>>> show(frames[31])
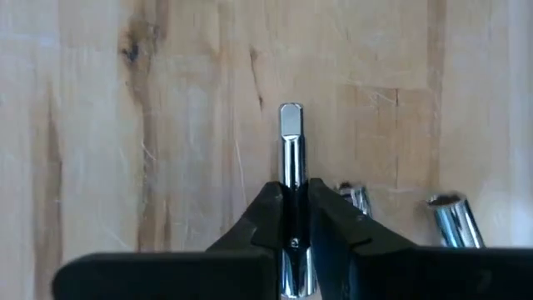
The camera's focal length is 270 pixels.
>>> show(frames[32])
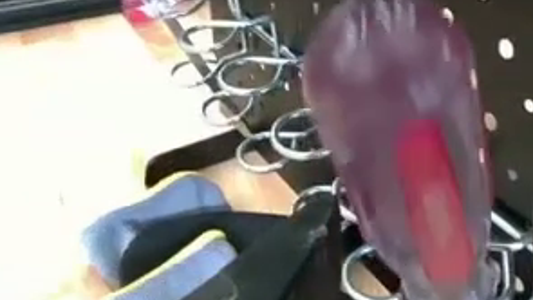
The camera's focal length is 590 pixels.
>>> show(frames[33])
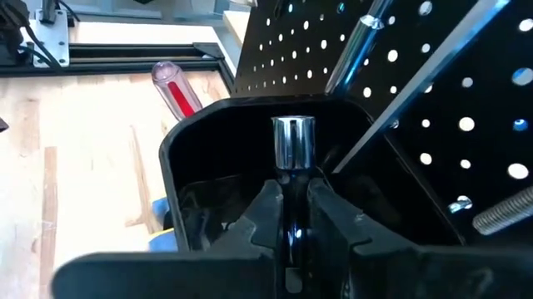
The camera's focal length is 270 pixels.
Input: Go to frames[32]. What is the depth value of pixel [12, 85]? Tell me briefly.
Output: Seen from the camera, pixel [12, 85] lies at a depth of 477 mm.
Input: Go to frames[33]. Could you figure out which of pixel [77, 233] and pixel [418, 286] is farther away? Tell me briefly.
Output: Out of pixel [77, 233] and pixel [418, 286], the one further from the camera is pixel [77, 233].
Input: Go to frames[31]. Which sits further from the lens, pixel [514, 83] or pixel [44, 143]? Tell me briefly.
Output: Of pixel [44, 143] and pixel [514, 83], the one farther from the camera is pixel [514, 83].
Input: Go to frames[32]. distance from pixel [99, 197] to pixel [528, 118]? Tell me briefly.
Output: The vector from pixel [99, 197] to pixel [528, 118] has a length of 272 mm.
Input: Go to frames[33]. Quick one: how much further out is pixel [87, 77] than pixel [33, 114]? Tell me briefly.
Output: Along the optical axis, pixel [87, 77] is offset behind pixel [33, 114] by 78 mm.
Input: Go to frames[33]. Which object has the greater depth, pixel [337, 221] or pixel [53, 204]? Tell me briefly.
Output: Between pixel [337, 221] and pixel [53, 204], the object deeper in the scene is pixel [53, 204].
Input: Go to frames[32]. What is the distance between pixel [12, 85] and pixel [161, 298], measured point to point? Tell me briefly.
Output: Straight-line distance, pixel [12, 85] to pixel [161, 298]: 272 mm.
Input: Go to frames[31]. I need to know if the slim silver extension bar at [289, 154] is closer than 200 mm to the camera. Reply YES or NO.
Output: YES
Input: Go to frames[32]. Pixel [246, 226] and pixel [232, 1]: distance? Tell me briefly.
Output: The distance from pixel [246, 226] to pixel [232, 1] is 116 mm.
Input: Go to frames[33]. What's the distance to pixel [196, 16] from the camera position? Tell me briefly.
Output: Pixel [196, 16] lies at roughly 2130 mm from the camera.
